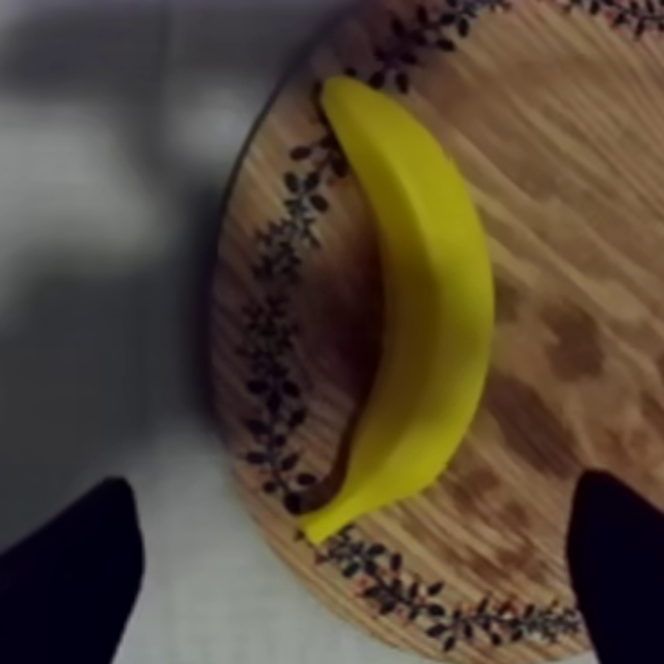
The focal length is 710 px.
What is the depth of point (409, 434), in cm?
22.3
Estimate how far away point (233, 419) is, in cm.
22.6
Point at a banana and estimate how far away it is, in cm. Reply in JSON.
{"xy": [423, 398], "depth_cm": 22.3}
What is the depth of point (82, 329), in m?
0.214
